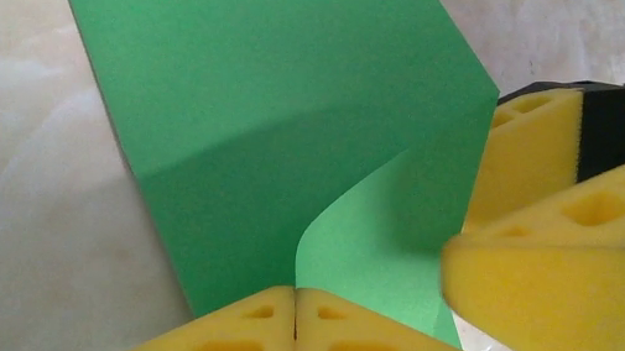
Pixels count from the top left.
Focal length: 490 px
From fingertips to the green sheet located at 272,46, what's the distance in centimetres? Tell me briefly. Answer: The green sheet located at 272,46 is located 7.3 centimeters from the end effector's fingertips.
